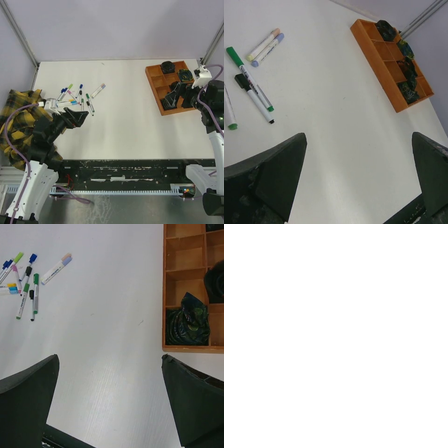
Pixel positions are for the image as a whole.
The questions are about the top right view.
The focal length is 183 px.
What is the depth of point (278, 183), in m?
0.10
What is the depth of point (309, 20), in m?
0.52
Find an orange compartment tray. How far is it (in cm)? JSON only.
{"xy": [379, 70], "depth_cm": 61.1}
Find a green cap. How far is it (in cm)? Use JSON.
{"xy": [233, 56], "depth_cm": 32.5}
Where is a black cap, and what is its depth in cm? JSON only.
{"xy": [240, 81], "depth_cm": 31.5}
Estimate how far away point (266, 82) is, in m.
0.35
